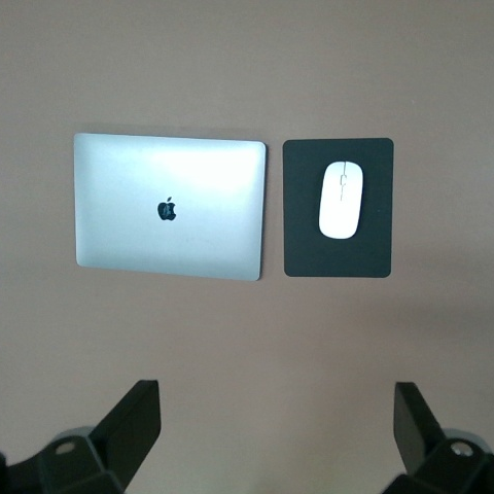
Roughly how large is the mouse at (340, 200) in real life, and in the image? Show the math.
Real size ≈ 11.2 cm
Endpoints: (336, 237), (345, 162)
Size in pixels = √((345 − 336)² + (237 − 162)²) = 76 px
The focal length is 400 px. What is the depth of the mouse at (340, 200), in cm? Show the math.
Distance from the camera = focal length × real size ÷ size in pixels = 400 × 11.2 ÷ 76 = 58.9 cm
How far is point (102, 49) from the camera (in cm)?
60.1
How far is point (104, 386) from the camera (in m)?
0.680
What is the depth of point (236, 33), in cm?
58.2
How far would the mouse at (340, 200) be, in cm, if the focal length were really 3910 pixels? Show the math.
Distance from the camera = focal length × real size ÷ size in pixels = 3910 × 11.2 ÷ 76 = 576.2 cm
